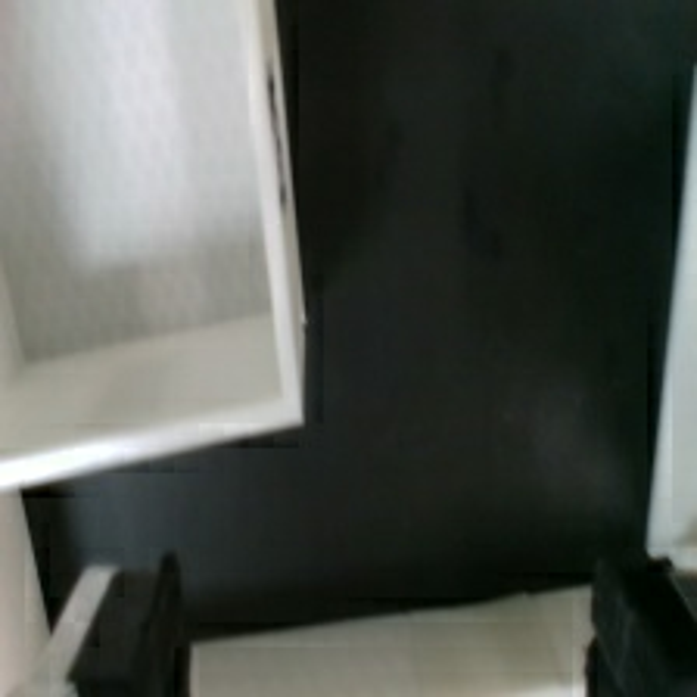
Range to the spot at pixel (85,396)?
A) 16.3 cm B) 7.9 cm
A)

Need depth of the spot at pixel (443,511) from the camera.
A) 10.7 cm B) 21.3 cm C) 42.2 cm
B)

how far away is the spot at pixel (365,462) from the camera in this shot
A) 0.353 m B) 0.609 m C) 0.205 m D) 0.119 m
C)

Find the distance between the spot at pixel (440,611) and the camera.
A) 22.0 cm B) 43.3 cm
A)

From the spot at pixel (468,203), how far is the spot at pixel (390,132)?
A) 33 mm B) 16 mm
A)

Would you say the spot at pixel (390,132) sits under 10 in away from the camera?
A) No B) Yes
B)

